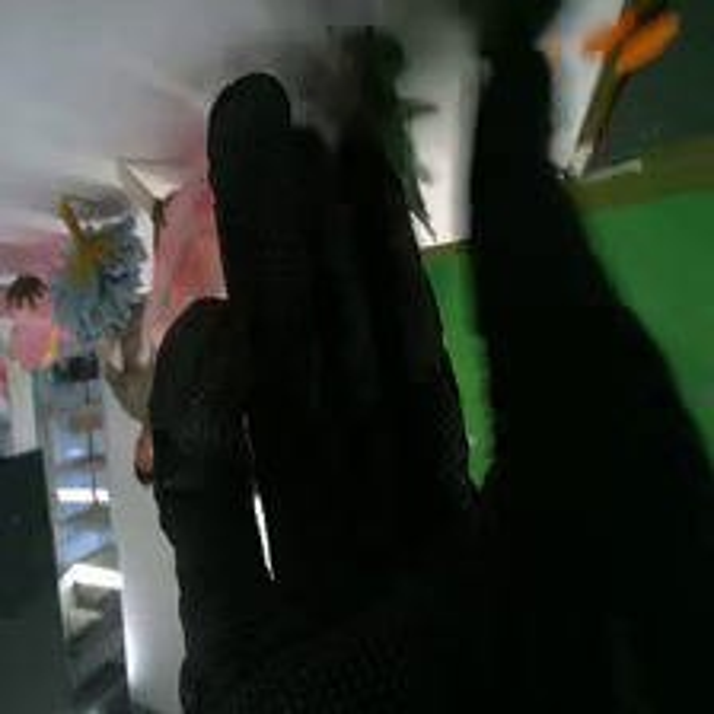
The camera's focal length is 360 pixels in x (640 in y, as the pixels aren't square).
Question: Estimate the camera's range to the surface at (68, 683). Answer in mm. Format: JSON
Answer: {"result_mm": 671}

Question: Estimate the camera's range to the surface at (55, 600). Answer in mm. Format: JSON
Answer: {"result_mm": 656}

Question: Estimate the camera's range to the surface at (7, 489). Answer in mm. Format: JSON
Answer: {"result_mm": 614}

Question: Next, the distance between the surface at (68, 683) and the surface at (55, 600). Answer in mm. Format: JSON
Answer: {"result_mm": 95}

